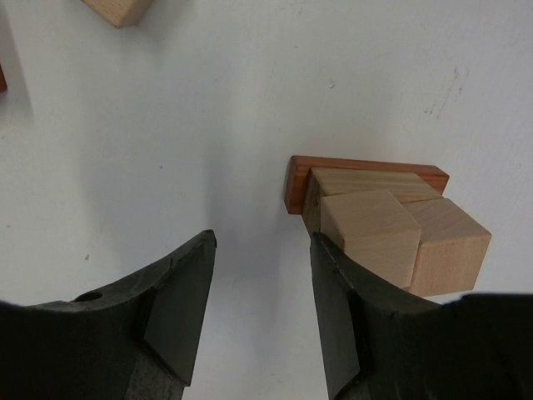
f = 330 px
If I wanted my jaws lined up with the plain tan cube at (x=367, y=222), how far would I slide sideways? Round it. 4 centimeters to the right.
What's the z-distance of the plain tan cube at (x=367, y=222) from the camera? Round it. 12 centimeters.
